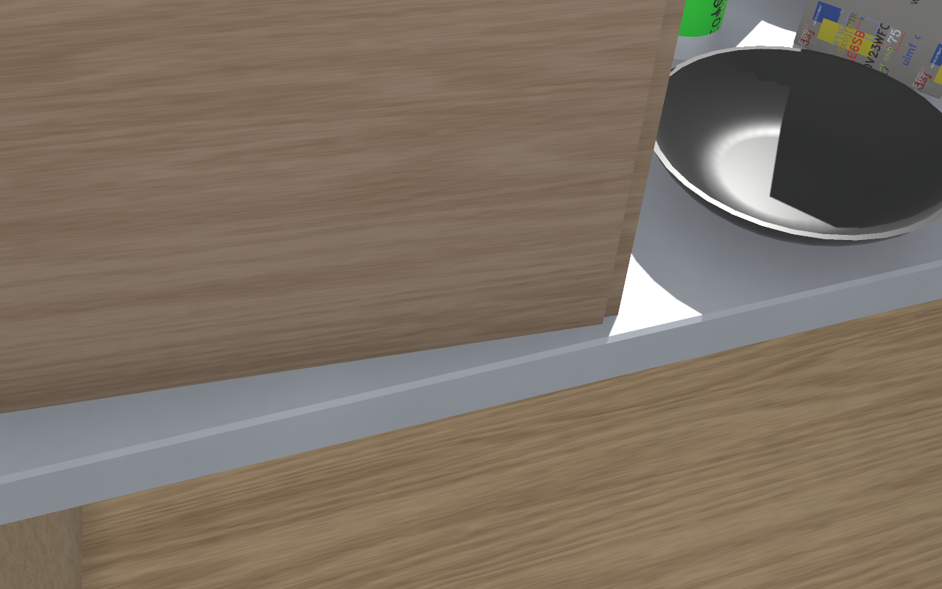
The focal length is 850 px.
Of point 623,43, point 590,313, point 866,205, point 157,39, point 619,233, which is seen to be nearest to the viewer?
point 157,39

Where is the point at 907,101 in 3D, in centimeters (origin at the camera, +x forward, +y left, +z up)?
(42.1, -21.6, 9.5)

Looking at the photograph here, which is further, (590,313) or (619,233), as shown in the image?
(590,313)

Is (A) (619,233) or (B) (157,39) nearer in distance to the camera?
(B) (157,39)

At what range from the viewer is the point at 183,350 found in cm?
31.8

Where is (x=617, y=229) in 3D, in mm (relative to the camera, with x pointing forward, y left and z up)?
(317, -54, 24)

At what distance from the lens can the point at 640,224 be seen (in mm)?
399

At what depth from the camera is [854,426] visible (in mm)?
1176

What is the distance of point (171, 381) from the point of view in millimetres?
329

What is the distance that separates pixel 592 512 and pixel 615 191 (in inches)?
33.38

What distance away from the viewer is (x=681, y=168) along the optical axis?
1.339ft

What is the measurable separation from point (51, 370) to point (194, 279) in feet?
0.229

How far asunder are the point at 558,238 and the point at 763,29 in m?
0.286

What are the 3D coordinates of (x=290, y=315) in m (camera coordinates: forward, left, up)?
(0.316, 0.067, -0.008)

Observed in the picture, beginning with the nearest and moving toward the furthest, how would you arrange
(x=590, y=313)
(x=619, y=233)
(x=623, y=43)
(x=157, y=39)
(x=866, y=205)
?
1. (x=157, y=39)
2. (x=623, y=43)
3. (x=619, y=233)
4. (x=590, y=313)
5. (x=866, y=205)

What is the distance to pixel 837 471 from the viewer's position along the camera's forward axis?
1.128 meters

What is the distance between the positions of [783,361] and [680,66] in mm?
917

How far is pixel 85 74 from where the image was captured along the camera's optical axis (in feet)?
0.755

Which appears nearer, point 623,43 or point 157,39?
point 157,39

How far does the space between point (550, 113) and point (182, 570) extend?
3.037 ft

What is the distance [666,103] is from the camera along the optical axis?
0.424 metres

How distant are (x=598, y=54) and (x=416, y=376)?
14.5cm

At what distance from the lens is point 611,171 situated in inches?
11.62
